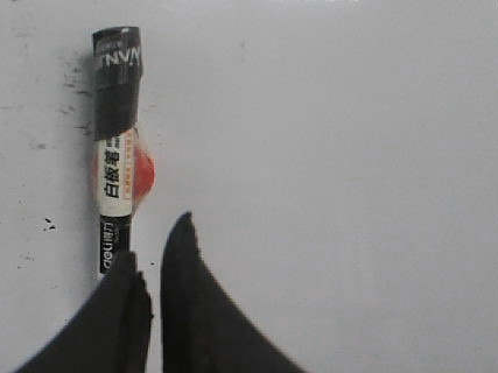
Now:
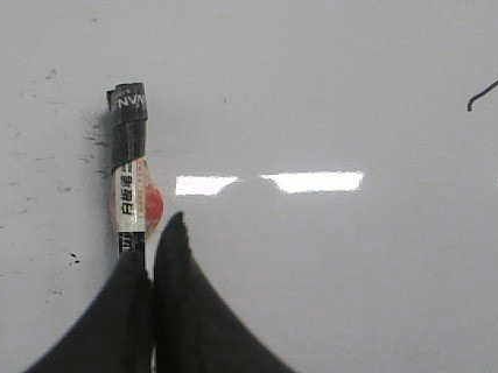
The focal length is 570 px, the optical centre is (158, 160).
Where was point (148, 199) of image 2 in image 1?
[137, 174]
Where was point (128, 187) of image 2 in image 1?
[114, 165]
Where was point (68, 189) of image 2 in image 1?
[41, 146]
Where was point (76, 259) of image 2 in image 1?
[51, 224]
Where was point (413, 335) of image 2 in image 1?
[413, 316]
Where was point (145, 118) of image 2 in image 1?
[139, 76]
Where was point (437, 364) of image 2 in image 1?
[432, 344]
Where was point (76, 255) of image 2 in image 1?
[51, 221]
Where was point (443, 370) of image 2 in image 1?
[437, 350]
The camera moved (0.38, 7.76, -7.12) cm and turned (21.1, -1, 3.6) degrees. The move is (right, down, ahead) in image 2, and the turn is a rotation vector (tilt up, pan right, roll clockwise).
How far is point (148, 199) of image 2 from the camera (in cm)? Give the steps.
In image 1: (137, 174)
Lens distortion: small
With the camera's turn undone = (137, 174) rotated by (-21.1, 1, -3.6) degrees = (154, 397)
Disparity in y = 397 - 199 = 198 px
Pixels from centre = 397 - 160 = 237 px
Depth = (focal length * move down - pixels from centre * move ahead) / disparity = (570 * 7.76 - 237 * (-7.12)) / 198 = (4423.2 - (-1687.44)) / 198 = 6110.64 / 198 = 30.9 cm
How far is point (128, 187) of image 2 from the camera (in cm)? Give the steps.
In image 1: (114, 165)
Lens distortion: small
With the camera's turn undone = (114, 165) rotated by (-21.1, 1, -3.6) degrees = (129, 388)
Disparity in y = 388 - 187 = 201 px
Pixels from centre = 388 - 160 = 228 px
Depth = (focal length * move down - pixels from centre * move ahead) / disparity = (570 * 7.76 - 228 * (-7.12)) / 201 = (4423.2 - (-1623.36)) / 201 = 6046.56 / 201 = 30.1 cm
